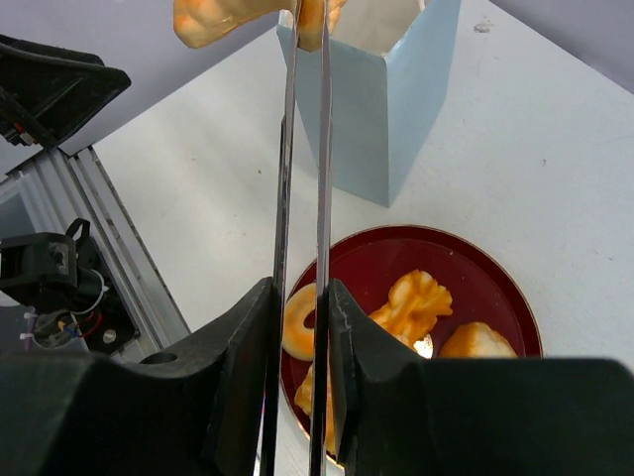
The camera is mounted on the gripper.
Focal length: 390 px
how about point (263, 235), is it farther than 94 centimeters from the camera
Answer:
No.
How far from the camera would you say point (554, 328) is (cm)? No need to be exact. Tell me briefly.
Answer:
Roughly 45 centimeters.
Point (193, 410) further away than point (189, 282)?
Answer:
No.
